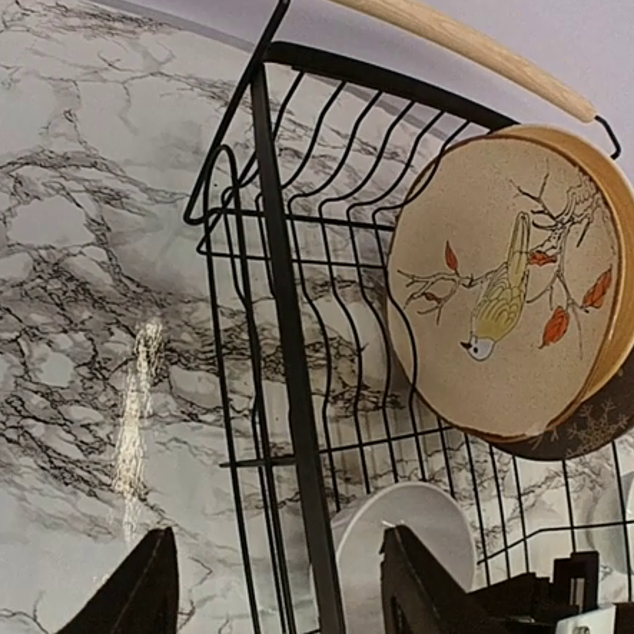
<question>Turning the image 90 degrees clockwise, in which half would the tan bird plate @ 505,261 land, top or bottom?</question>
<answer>bottom</answer>
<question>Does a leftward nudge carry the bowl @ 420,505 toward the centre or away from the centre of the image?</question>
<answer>toward the centre</answer>
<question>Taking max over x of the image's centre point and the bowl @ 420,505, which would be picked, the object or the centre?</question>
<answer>the object</answer>
